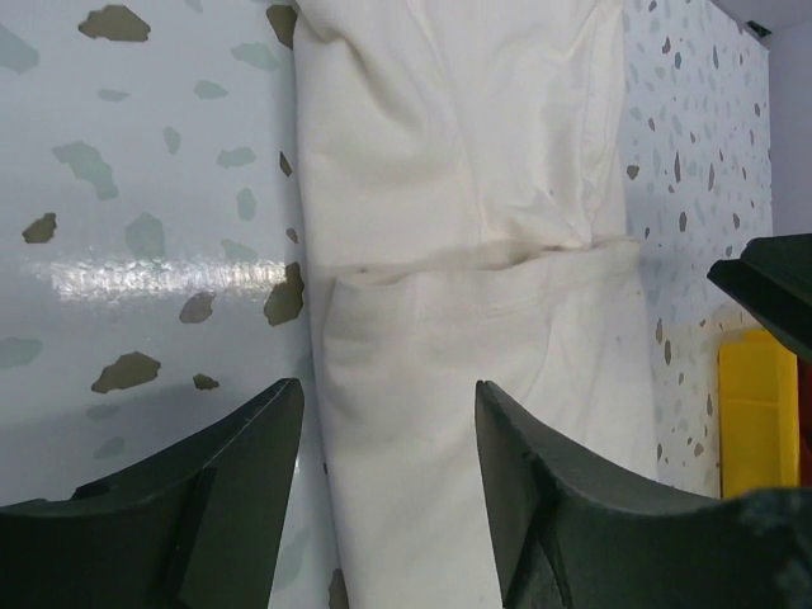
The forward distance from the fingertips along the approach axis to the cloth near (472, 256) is 10.5 centimetres.
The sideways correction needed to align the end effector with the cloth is 3.8 centimetres to the right.
